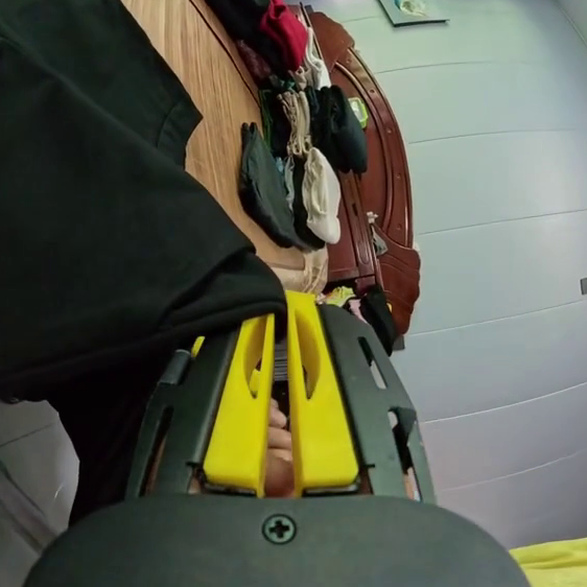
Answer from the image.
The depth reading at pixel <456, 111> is 1.8 m.
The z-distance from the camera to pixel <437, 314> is 1.9 m.
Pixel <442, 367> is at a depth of 1.9 m.
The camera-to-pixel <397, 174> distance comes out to 1.8 m.
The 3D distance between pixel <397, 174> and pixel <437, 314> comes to 1.0 m.
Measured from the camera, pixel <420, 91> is 1.8 m away.
